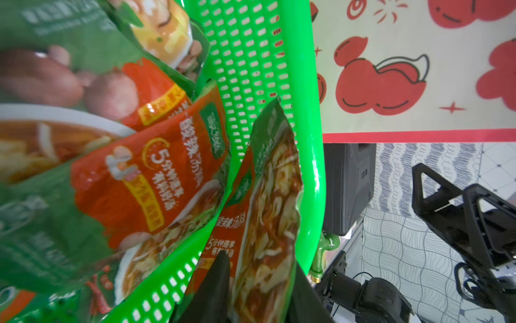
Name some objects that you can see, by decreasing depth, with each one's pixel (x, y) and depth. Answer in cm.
1. black plastic box: [350, 168]; 33.1 cm
2. green plastic basket: [262, 51]; 14.2 cm

